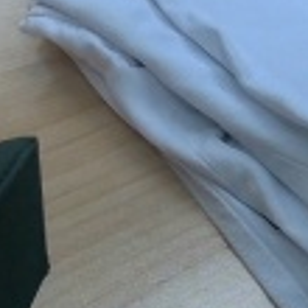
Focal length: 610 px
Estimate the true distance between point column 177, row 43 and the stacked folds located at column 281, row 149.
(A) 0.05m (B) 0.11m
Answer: A
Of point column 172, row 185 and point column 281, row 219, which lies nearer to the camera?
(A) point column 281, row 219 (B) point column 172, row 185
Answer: A
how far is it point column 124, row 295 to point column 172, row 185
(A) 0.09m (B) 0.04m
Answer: B
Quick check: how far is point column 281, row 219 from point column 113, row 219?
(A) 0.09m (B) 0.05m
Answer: B
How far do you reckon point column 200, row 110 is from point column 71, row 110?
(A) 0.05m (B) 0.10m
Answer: A
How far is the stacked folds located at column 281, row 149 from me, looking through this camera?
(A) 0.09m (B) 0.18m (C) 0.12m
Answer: B
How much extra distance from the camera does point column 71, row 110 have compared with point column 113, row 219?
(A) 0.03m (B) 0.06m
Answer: A
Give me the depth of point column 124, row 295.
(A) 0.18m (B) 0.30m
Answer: A
